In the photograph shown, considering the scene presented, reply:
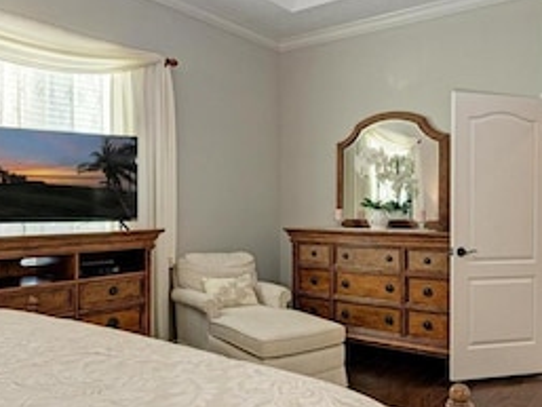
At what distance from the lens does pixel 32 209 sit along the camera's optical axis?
3140 millimetres

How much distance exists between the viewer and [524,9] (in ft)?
12.7

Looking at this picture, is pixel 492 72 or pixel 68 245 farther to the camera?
pixel 492 72

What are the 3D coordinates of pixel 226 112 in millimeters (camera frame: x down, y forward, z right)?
(-784, 4693, -358)

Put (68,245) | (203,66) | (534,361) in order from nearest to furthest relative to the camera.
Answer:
(68,245)
(534,361)
(203,66)

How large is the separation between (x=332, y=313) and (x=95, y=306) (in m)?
1.84

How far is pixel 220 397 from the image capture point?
1.11 meters

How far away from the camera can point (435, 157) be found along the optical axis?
4260 millimetres

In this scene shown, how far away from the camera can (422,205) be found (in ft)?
14.0

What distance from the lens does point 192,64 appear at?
4.37 meters

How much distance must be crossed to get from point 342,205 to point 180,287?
1.59 meters

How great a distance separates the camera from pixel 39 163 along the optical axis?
318cm

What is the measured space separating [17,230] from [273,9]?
8.19 feet

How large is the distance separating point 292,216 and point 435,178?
57.0 inches

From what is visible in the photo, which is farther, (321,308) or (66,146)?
(321,308)

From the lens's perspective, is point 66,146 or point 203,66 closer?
point 66,146

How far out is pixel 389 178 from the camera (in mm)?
4484

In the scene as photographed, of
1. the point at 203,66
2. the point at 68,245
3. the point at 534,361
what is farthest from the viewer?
the point at 203,66

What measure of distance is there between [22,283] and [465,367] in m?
2.84

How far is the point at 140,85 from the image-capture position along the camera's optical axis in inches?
153

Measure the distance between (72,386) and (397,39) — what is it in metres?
4.05

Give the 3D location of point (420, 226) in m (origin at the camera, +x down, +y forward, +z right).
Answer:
(0.18, 4.22, 1.21)

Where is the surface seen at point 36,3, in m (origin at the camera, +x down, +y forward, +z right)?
(-1.20, 3.34, -1.38)
